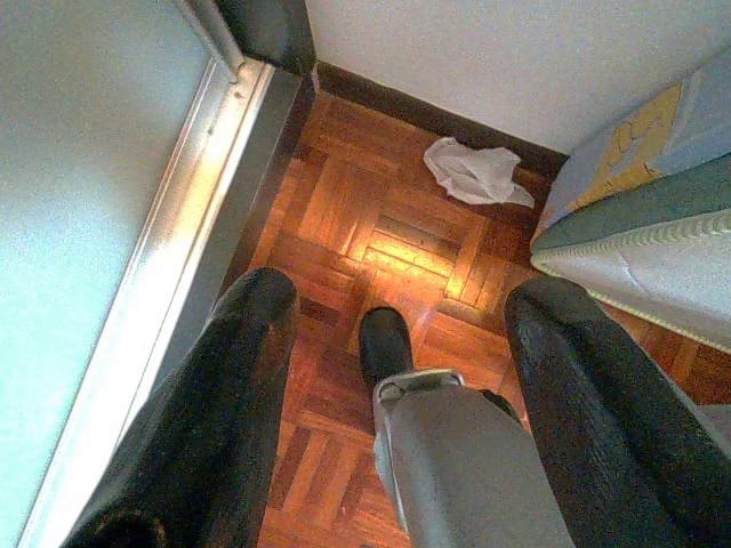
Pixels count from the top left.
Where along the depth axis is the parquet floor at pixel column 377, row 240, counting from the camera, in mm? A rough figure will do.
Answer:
About 679 mm.
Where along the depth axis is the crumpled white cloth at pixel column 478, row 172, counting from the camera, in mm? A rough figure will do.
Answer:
About 662 mm.
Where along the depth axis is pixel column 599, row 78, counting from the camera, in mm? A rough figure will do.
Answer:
About 429 mm.
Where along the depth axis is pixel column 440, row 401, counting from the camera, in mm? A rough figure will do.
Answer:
About 266 mm.
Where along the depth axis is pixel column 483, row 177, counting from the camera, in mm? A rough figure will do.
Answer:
About 663 mm.
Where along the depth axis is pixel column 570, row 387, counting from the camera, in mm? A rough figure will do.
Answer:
About 73 mm.
